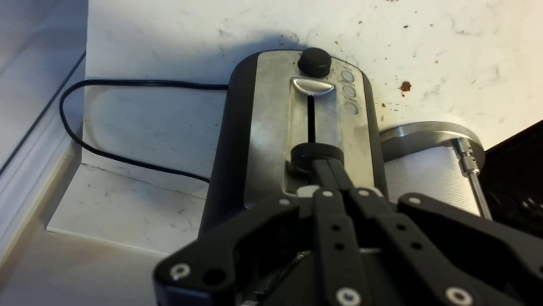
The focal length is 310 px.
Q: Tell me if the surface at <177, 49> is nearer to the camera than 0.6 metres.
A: Yes
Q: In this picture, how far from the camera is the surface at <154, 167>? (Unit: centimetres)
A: About 46.8 centimetres from the camera.
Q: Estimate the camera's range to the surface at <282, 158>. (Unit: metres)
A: Its depth is about 0.205 metres.
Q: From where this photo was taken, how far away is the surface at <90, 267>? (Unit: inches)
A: I'd estimate 16.9 inches.
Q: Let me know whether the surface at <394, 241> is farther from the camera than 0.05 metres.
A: Yes
